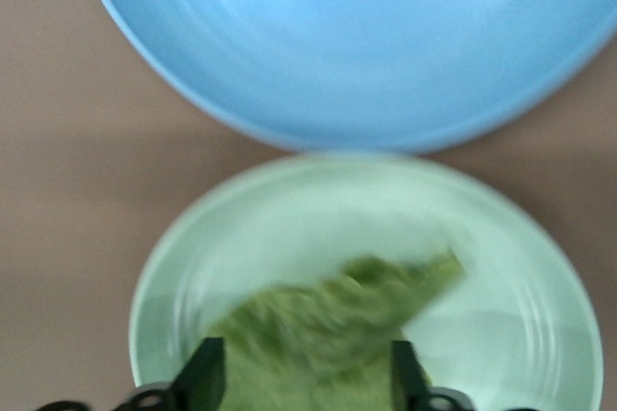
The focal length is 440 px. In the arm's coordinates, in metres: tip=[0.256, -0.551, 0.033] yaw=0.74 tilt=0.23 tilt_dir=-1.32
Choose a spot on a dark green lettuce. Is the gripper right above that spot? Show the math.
Dark green lettuce: at (331, 322)
Spot straight below the gripper: (317, 335)
Gap right in the image ≈ 0.006 m
Gap up in the image ≈ 0.007 m
Image right, in the arm's axes = (cos(yaw), sin(yaw)) = (cos(0.74), sin(0.74)) = (0.738, 0.674)
Image up, in the arm's axes = (-sin(yaw), cos(yaw)) = (-0.674, 0.738)
Move = gap right · image right + gap up · image up = 0.006 · (0.738, 0.674) + 0.007 · (-0.674, 0.738) = (0.000, 0.009) m
Goal = tip + move = (0.256, -0.551) + (0.000, 0.009) = (0.256, -0.542) m
Length of the move = √(0.000² + 0.009²) = 0.009 m
Lined up (within 0.02 m)? 0.009 < 0.02, so yes
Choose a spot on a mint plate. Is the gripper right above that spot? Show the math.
Mint plate: at (535, 305)
Spot straight below the gripper: (317, 335)
Gap right in the image ≈ 0.091 m
Gap up in the image ≈ 0.014 m
Image right, in the arm's axes = (cos(yaw), sin(yaw)) = (cos(0.74), sin(0.74)) = (0.738, 0.674)
Image up, in the arm's axes = (-sin(yaw), cos(yaw)) = (-0.674, 0.738)
Move = gap right · image right + gap up · image up = 0.091 · (0.738, 0.674) + 0.014 · (-0.674, 0.738) = (0.058, 0.072) m
Goal = tip + move = (0.256, -0.551) + (0.058, 0.072) = (0.314, -0.479) m
Length of the move = √(0.058² + 0.072²) = 0.092 m
Lined up (within 0.02 m)? 0.092 ≥ 0.02, so no
